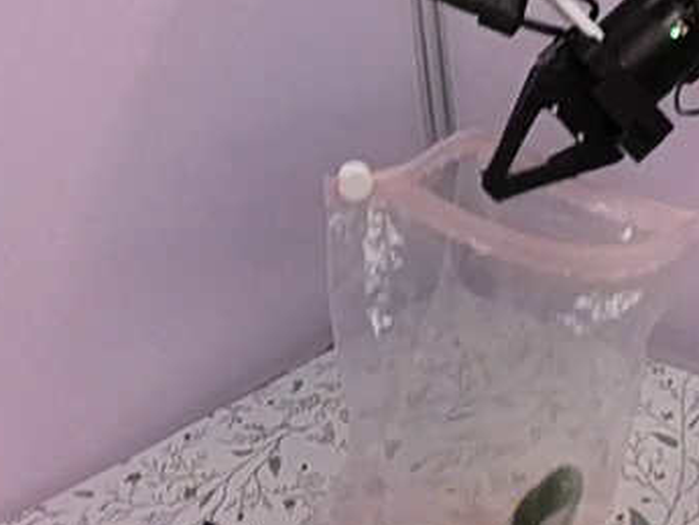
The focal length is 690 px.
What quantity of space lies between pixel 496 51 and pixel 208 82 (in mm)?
353

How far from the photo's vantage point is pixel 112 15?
0.619m

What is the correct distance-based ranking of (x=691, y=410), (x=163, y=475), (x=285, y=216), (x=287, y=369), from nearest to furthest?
(x=691, y=410)
(x=163, y=475)
(x=285, y=216)
(x=287, y=369)

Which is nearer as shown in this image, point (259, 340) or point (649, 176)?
point (649, 176)

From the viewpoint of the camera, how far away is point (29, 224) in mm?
619

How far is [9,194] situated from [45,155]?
0.166ft

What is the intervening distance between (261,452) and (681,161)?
0.532 m

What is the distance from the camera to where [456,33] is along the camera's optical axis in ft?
2.769

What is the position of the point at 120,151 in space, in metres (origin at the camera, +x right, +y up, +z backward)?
(-0.229, 0.106, -0.661)

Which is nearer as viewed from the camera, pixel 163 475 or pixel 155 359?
pixel 163 475

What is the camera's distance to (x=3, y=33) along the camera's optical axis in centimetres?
55.7

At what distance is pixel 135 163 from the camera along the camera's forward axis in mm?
673

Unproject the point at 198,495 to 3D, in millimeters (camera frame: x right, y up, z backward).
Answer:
(-153, -228, -651)

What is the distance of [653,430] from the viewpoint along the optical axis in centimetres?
61.3

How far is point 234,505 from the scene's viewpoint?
2.069ft

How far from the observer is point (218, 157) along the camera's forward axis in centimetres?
73.1

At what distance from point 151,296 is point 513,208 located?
448 mm
